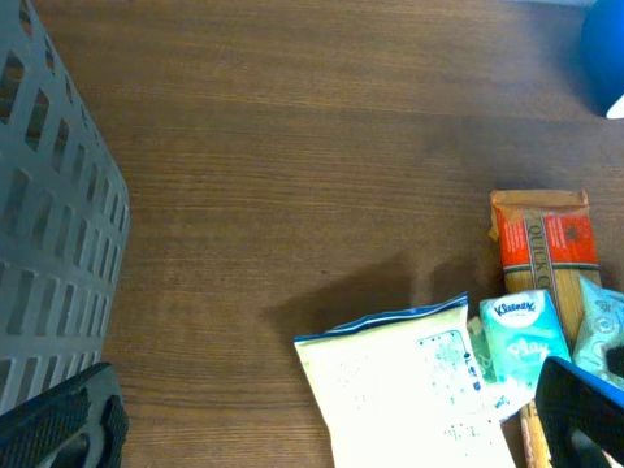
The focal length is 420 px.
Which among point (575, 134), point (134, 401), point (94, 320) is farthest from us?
point (575, 134)

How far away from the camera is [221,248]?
36.8cm

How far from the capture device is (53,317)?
0.238 m

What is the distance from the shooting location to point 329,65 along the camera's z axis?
1.383 ft

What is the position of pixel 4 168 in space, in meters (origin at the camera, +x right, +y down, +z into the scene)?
(-0.125, -0.027, 0.177)

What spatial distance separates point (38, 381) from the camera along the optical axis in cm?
22.5

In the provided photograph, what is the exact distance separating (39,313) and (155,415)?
0.150m

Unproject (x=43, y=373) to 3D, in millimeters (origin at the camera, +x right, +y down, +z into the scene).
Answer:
(-142, 74, 230)

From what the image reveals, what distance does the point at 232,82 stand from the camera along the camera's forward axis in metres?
0.411

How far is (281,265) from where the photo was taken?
0.366m

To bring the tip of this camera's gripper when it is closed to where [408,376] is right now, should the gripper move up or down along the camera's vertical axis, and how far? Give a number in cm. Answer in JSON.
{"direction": "down", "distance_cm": 7.1}

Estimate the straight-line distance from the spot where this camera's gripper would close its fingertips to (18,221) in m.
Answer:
0.169

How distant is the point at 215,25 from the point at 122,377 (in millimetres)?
339

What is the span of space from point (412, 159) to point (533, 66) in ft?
0.584

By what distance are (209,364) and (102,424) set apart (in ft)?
0.858

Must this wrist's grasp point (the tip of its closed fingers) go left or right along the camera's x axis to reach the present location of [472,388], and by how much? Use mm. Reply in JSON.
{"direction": "right", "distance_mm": 116}

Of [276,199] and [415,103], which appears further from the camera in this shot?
[415,103]

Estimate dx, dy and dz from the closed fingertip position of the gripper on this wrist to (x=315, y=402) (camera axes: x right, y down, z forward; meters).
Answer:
(-0.001, 0.101, 0.243)

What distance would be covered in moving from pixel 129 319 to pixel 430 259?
0.260m

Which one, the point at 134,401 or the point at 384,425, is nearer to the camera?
the point at 384,425

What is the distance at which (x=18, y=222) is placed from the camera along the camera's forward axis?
191 millimetres

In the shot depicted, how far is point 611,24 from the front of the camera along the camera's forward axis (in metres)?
0.391

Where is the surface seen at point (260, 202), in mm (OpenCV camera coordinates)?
(-45, -28, 380)

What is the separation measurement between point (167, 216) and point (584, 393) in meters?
0.348

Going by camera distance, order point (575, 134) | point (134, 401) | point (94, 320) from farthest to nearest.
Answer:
1. point (575, 134)
2. point (134, 401)
3. point (94, 320)

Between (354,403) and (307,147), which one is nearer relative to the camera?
(354,403)

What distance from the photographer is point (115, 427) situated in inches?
3.80
